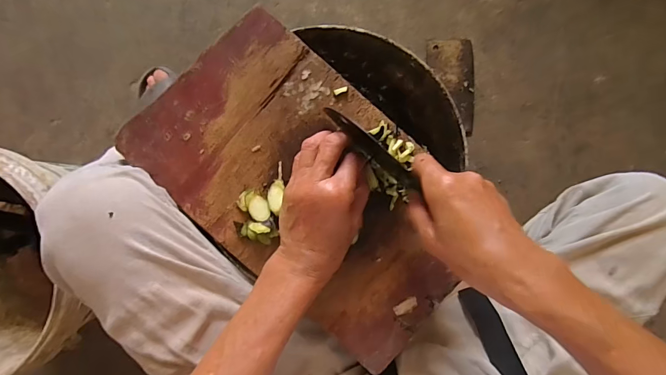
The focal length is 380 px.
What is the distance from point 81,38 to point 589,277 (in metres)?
0.933

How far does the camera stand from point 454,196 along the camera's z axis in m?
0.284

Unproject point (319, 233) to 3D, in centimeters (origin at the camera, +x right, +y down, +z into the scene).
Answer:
(-1.2, 4.0, 33.0)

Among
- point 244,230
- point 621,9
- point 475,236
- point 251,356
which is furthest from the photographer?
point 621,9

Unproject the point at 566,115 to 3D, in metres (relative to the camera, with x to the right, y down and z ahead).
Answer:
(0.467, -0.144, 0.744)

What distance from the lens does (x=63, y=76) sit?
756 millimetres

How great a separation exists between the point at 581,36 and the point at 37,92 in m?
1.079

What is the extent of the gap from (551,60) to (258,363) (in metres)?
0.775

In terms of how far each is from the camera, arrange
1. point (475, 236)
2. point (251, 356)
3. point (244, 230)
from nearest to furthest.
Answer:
point (475, 236) → point (251, 356) → point (244, 230)

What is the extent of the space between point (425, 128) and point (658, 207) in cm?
27.3

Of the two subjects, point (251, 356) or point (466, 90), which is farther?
point (466, 90)

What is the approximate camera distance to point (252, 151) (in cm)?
39.4

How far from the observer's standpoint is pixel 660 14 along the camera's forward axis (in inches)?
27.82

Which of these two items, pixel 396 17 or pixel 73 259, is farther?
pixel 396 17

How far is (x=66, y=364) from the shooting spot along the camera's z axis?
733 mm

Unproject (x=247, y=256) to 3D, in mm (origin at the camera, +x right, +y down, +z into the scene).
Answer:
(-89, 72, 396)

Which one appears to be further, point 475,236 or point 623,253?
point 623,253

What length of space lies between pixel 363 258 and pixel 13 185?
15.43 inches

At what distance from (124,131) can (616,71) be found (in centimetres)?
86.2

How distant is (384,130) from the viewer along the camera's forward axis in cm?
38.7

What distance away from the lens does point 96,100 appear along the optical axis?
76.0 cm

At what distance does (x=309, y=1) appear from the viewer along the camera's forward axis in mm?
747

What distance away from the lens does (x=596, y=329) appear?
9.11 inches
